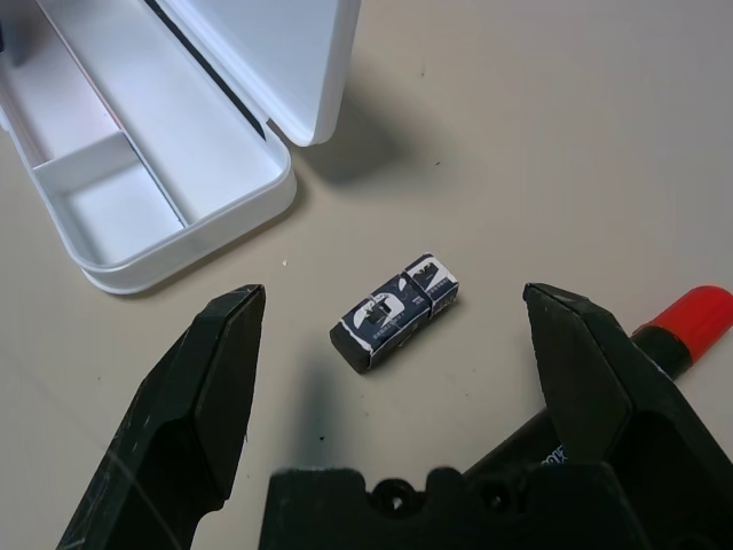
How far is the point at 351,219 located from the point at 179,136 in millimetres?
84

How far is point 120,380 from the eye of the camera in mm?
145

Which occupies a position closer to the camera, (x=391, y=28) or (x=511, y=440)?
(x=511, y=440)

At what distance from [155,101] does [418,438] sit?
18.2cm

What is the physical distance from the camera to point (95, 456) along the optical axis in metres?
0.134

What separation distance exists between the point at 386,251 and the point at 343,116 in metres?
0.076

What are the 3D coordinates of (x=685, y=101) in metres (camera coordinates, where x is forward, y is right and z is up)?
(0.206, 0.150, 0.080)

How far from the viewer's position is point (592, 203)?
179 mm

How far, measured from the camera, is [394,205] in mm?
180

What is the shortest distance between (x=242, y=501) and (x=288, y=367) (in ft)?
0.135

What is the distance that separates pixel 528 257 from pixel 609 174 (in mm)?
57

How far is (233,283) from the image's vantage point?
0.533 feet

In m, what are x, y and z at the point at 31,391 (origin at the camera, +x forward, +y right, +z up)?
(0.143, -0.105, -0.038)

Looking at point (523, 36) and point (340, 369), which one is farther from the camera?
point (523, 36)

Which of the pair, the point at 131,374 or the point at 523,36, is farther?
the point at 523,36

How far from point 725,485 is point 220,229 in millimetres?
153

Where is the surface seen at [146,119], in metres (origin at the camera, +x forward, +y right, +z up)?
(0.198, -0.094, 0.068)

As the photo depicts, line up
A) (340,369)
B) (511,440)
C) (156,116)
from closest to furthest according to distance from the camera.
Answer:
(511,440) → (340,369) → (156,116)

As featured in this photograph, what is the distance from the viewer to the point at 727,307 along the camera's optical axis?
146mm

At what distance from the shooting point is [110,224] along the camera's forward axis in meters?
0.173

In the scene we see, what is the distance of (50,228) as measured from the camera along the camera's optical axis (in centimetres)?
17.4

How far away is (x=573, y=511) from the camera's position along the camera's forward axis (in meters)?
0.056

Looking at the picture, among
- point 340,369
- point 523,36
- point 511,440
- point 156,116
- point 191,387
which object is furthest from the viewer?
point 523,36
